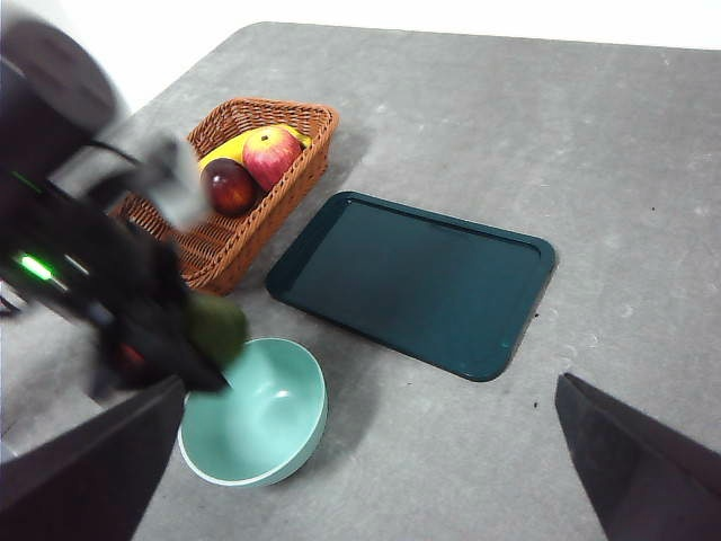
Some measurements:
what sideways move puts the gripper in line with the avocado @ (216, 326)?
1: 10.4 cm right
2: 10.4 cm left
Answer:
2
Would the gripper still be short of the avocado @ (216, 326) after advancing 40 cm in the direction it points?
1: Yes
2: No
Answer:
2
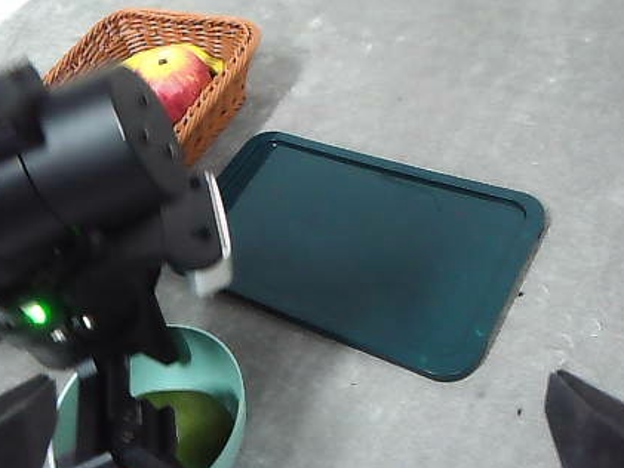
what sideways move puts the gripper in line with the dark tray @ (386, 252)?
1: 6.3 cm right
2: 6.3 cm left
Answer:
1
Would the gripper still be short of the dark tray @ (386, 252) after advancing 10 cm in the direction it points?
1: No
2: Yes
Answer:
2
